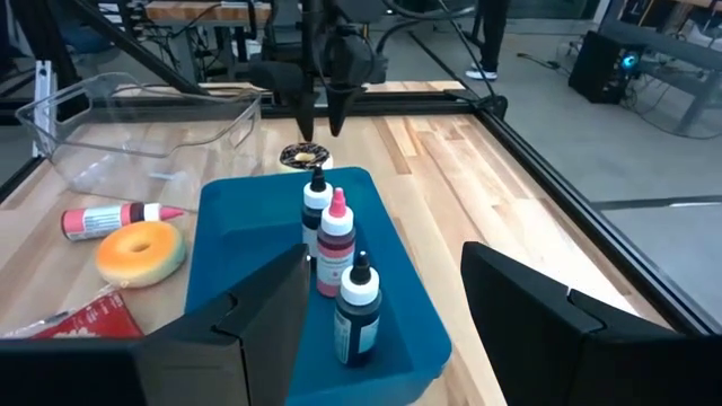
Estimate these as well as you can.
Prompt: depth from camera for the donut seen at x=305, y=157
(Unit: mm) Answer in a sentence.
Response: In this image, the depth of the donut seen at x=305, y=157 is roughly 527 mm.

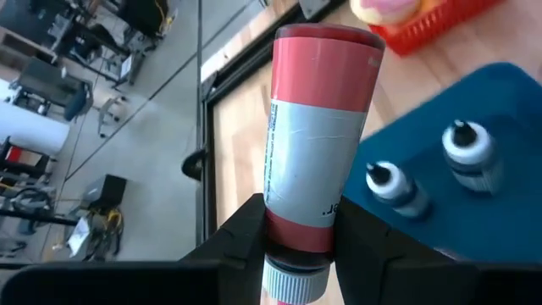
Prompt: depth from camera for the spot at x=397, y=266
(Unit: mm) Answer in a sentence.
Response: In this image, the depth of the spot at x=397, y=266 is roughly 57 mm.

